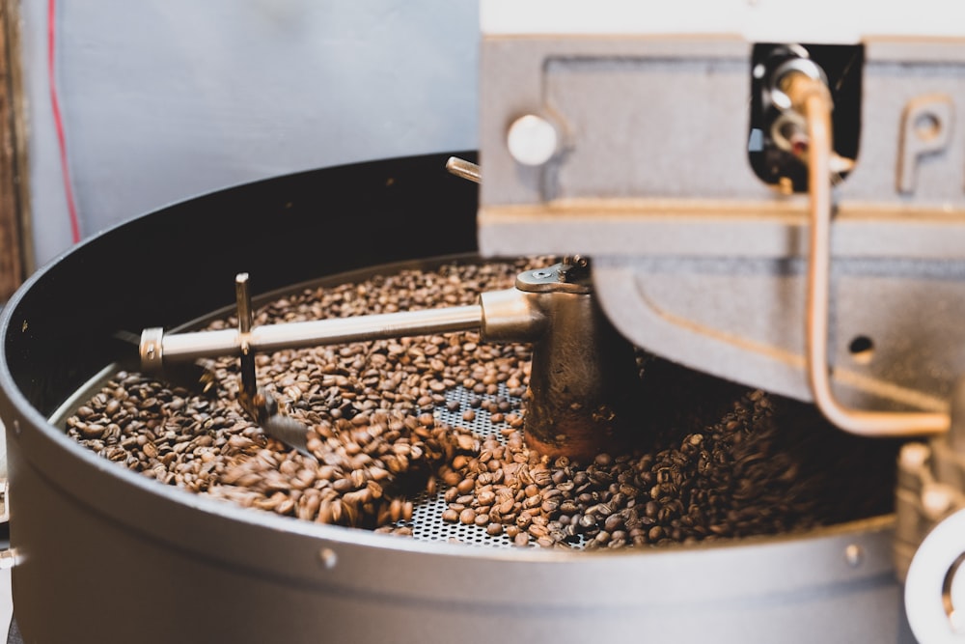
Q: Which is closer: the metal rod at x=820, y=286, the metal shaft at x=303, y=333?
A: the metal rod
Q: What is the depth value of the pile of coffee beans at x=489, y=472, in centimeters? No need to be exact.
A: ~93 cm
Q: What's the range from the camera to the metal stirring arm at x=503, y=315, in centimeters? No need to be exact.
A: ~89 cm
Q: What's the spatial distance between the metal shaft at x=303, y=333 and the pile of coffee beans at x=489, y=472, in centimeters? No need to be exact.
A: ~15 cm
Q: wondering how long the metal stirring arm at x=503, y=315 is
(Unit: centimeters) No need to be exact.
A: ~29 cm
